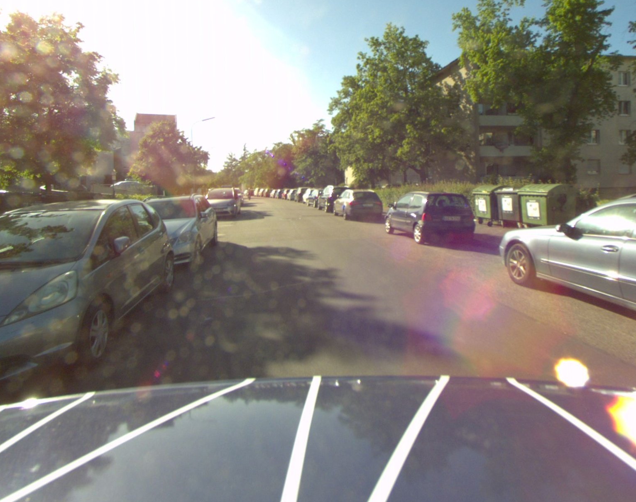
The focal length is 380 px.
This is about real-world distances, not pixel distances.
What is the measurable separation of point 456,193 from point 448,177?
22.6 metres

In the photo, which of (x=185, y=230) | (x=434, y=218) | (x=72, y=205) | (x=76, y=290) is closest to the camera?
(x=76, y=290)

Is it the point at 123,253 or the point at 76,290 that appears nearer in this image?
the point at 76,290

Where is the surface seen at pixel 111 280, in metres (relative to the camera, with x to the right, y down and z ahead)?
(-2.14, 0.29, 4.03)

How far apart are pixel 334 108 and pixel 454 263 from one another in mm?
40393

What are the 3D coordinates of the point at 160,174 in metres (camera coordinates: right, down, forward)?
(-13.06, -6.34, 30.68)

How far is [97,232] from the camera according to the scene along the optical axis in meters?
4.09

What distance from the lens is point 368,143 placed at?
32794 mm

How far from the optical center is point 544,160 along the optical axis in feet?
79.4

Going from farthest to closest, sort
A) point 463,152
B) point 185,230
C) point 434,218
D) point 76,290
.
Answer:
point 463,152 > point 434,218 > point 185,230 > point 76,290

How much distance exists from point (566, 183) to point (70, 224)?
28135 millimetres

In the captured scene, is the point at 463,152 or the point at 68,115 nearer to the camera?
the point at 68,115

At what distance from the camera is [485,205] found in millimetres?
13225

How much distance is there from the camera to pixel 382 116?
1343 inches

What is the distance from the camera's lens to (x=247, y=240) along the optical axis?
12.4 m

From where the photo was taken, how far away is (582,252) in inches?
188

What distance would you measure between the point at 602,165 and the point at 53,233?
141 feet

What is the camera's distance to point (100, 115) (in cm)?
1758

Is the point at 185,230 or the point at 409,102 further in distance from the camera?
the point at 409,102

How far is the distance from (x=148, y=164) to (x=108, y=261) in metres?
28.6

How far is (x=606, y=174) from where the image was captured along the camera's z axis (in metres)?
34.5

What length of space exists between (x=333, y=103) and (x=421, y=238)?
39.2 m

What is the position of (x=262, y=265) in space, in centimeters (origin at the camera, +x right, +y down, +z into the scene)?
(-120, 29, 843)
